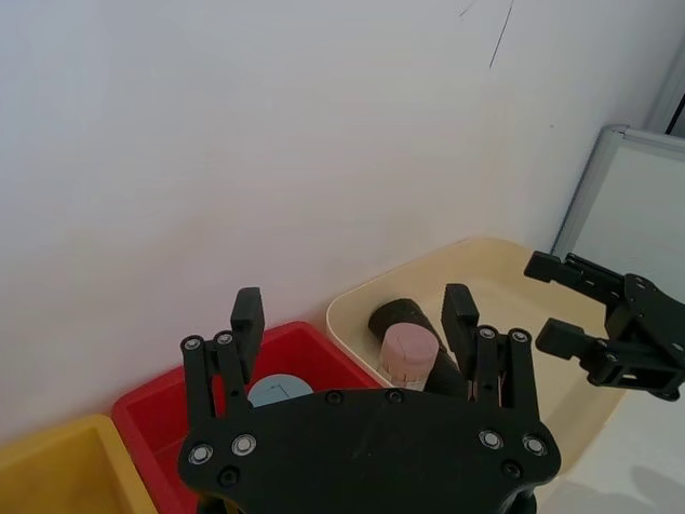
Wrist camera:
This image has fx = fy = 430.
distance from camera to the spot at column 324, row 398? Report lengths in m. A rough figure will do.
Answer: 0.11 m.
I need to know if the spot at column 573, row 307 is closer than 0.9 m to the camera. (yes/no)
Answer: Yes.
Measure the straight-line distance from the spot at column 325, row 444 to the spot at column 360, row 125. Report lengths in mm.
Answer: 315 mm.
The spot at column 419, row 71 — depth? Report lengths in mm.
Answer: 389 mm.
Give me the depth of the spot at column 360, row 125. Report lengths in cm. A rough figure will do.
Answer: 37 cm.
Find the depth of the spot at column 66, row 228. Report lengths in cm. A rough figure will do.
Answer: 25 cm.
